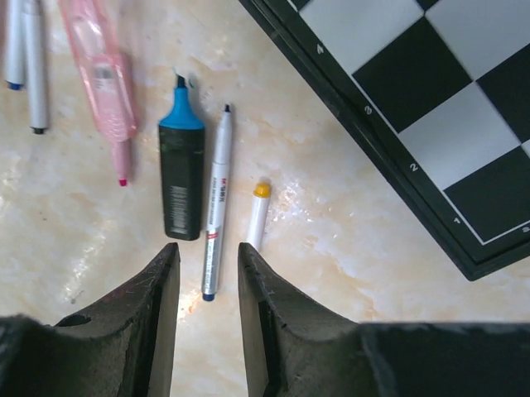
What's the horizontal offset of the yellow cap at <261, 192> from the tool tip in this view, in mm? Looks like 29 millimeters right.
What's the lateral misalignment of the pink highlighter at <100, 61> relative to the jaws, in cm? 5.9 centimeters left to line up with the pink highlighter at <100, 61>.
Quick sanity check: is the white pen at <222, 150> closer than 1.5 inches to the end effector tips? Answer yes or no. No.
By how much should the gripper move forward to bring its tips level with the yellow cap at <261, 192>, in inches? 2.3 inches or so.
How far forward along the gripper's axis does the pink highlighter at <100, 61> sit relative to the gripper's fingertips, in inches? Around 3.9 inches to go.
